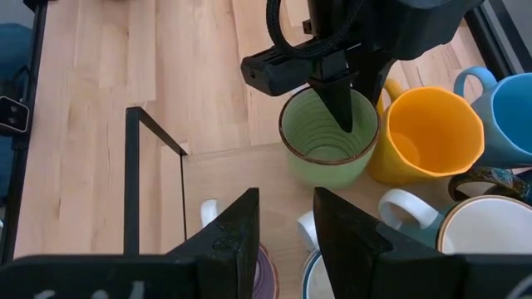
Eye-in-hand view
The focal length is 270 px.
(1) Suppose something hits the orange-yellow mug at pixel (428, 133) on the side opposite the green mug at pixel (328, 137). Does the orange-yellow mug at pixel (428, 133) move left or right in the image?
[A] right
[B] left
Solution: [B]
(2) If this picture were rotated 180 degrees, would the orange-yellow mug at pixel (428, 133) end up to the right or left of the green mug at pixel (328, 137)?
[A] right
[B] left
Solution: [B]
